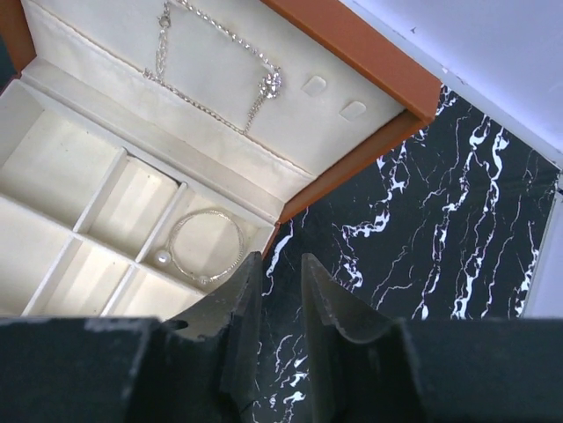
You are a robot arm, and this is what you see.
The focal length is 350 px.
Prompt: Which image half, left or right, should the arm drop a lid in so it is on the other side from the part of the cream jewelry tray at (91, 204)? Answer in JSON.
Response: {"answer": "right"}

Prompt: If only the right half of the picture were blacked out, would the pearl at (163, 259) be mostly blacked out too? Answer in JSON.
Response: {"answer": "no"}

Prompt: If the gripper moves right in the camera's view, relative to the pearl at (163, 259) is it heading away from it or toward it? Answer in JSON.
Response: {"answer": "away from it"}

